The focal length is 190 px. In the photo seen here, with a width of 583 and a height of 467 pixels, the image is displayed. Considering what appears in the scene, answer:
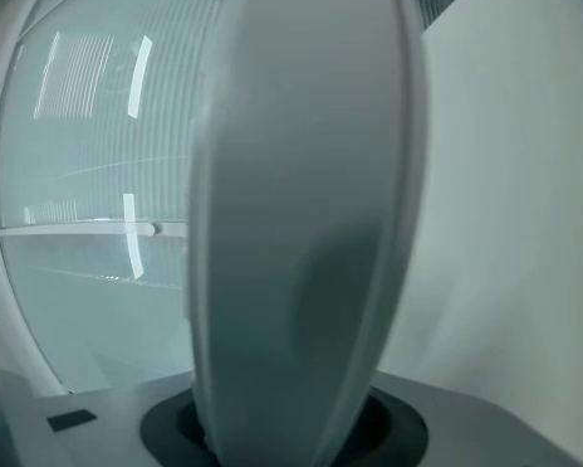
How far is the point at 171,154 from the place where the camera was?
35.3cm

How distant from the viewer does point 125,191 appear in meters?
0.352

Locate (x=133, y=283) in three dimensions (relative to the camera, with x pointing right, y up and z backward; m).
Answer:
(-0.404, -0.114, -0.388)

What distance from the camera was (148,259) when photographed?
383 mm

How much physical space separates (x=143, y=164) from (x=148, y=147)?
0.121ft

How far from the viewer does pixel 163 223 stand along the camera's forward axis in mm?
364

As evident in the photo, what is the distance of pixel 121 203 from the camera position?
0.355m

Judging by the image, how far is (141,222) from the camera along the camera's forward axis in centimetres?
36.5

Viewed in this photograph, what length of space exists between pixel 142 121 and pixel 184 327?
508 mm

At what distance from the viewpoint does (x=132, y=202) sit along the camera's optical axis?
14.09 inches

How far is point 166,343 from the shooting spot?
1.393ft

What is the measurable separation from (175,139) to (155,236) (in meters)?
0.213

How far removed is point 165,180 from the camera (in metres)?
0.361

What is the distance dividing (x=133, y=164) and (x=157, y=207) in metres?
0.116

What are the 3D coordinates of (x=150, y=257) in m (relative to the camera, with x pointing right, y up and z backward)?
(-0.332, -0.046, -0.382)

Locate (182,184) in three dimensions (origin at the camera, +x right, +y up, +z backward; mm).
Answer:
(-225, 108, -367)
